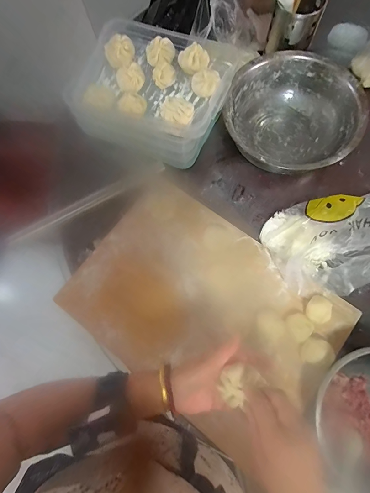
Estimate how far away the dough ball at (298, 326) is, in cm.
49.7
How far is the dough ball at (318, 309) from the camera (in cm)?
49.9
